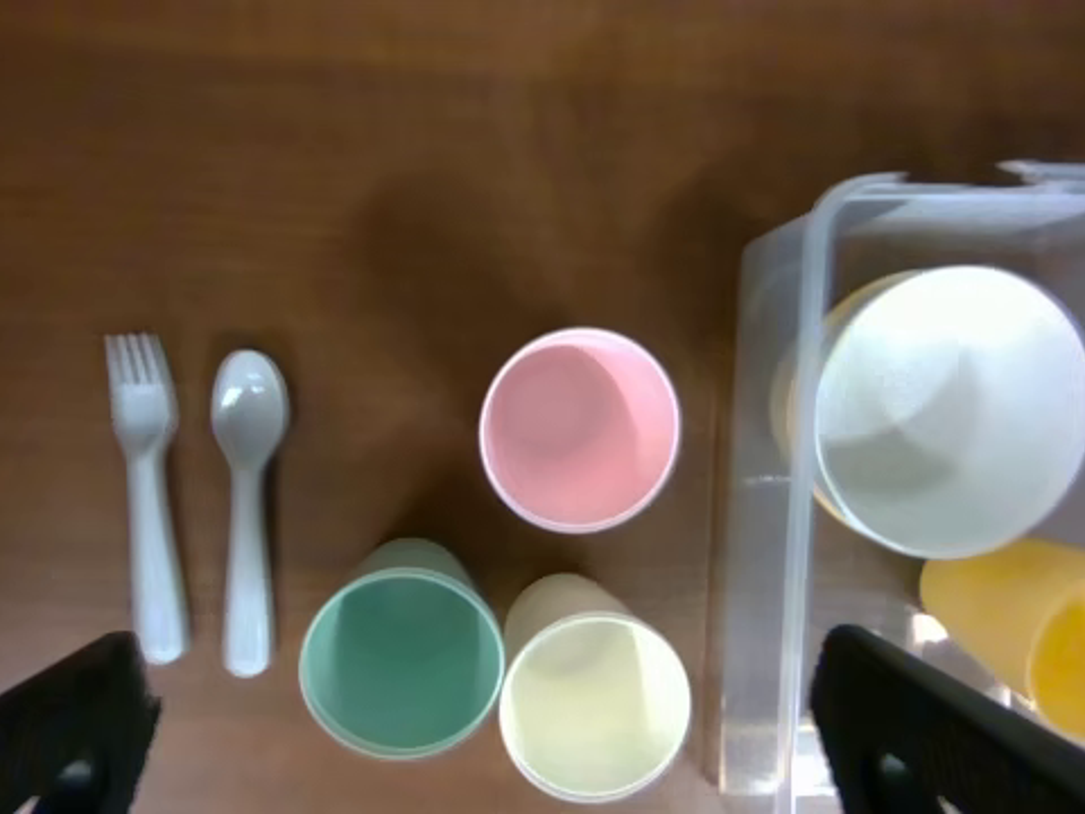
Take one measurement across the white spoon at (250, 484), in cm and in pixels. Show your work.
Physical span ≈ 15.9 cm
Edge pixels: (250, 351), (250, 674)
Apparent span = 674 - 351 = 323 px
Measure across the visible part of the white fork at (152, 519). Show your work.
Physical span ≈ 16.0 cm
Edge pixels: (137, 336), (165, 663)
Apparent span = √((165 - 137)² + (663 - 336)²) = 328 px
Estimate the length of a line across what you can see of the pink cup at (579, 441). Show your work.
Physical span ≈ 7.7 cm
Edge pixels: (579, 328), (579, 532)
Apparent span = 532 - 328 = 204 px
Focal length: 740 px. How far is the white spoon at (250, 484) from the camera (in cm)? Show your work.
Distance from the camera = focal length · physical span / apparent span = 740 · 15.9 / 323 = 36.4 cm
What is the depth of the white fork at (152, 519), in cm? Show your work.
Distance from the camera = focal length · physical span / apparent span = 740 · 16.0 / 328 = 36.1 cm
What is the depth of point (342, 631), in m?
0.335
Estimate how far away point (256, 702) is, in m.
0.369
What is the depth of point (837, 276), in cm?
34.4
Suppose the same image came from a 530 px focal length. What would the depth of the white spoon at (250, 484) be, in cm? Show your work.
Distance from the camera = focal length · physical span / apparent span = 530 · 15.9 / 323 = 26.1 cm
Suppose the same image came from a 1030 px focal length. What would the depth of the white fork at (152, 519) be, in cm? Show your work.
Distance from the camera = focal length · physical span / apparent span = 1030 · 16.0 / 328 = 50.2 cm
